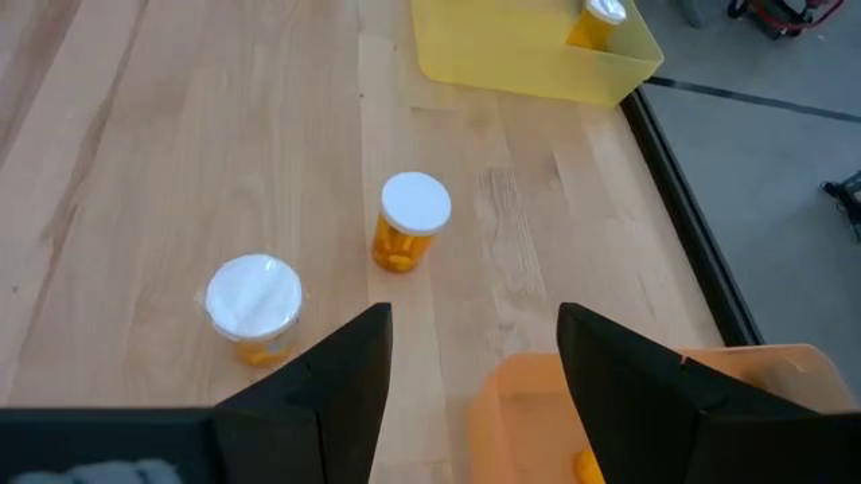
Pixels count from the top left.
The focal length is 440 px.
<question>In the wrist camera image, what side-to-side and up-down translation aligns the tool tip with the orange bin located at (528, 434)? No need to be exact.</question>
<answer>You'd go 5 cm right and 16 cm down.</answer>
<question>Should the TCP slide left or right to align with the yellow tray located at (491, 41)?</question>
<answer>From what I can see, right.</answer>
<question>How much further along its pointing direction must the tool tip go to reach the level of the yellow tray located at (491, 41)? No need to be exact.</question>
<answer>Estimated 35 cm.</answer>
<question>How much further along its pointing direction must the tool tip go to reach the level of the orange bin? No need to be exact.</question>
<answer>Approximately 13 cm.</answer>
